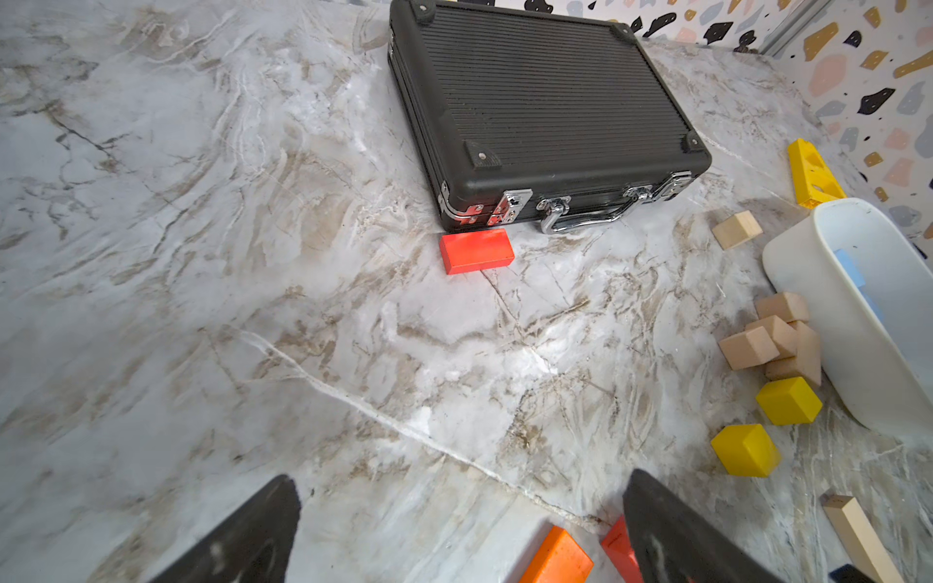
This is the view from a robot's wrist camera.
**How far apart are the jaw tips and the ribbed black case located at [545, 110], in cm?**
30.2 centimeters in a straight line.

**How far apart are the jaw tips and the red brick located at [477, 251], in cm?**
20.6 centimeters in a straight line.

